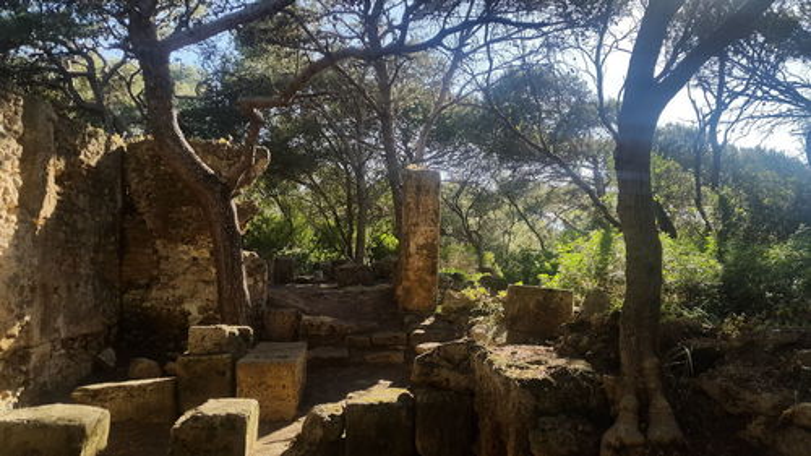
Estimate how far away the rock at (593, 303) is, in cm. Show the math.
Endpoints: (594, 288), (594, 316)
True size ≈ 24.2 cm
Apparent size = 316 - 288 = 28 px
Focal length ≈ 570 px
Distance = focal length × true size / apparent size = 570 × 24.2 / 28 = 492.6 cm
